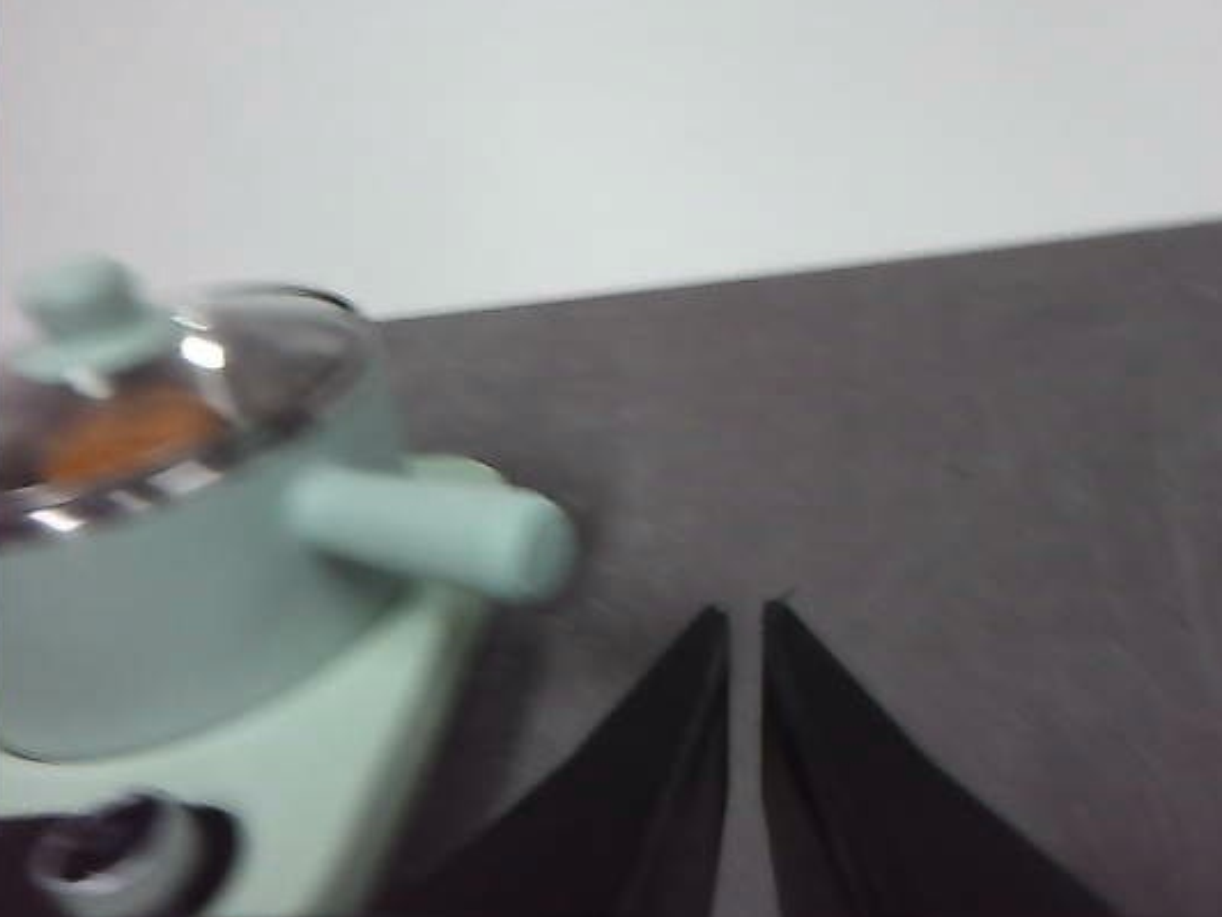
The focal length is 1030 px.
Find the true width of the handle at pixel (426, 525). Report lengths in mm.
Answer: 29 mm
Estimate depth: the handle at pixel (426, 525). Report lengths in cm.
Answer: 29.4 cm
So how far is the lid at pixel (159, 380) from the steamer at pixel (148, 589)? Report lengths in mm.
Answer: 74 mm
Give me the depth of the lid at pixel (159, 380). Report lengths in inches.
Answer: 13.1 in
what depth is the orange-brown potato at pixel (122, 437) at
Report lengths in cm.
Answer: 32.6 cm
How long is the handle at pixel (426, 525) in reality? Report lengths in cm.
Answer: 9.0 cm
